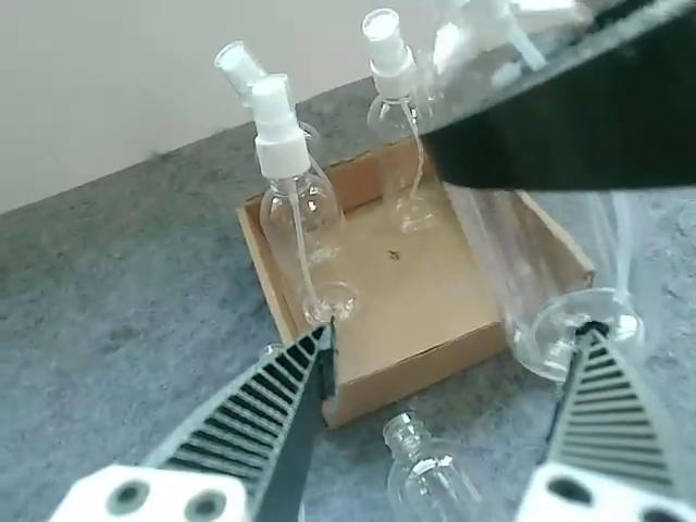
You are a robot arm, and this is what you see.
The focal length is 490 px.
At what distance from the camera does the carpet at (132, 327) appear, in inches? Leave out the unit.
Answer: 12.8
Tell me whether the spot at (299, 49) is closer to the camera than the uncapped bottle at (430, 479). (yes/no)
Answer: No.
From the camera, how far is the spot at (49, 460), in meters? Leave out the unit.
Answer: 0.274
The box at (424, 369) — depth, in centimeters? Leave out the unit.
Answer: 23.9
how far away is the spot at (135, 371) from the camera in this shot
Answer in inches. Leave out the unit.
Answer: 11.9
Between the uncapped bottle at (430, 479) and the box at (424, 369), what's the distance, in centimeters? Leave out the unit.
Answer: 5.0
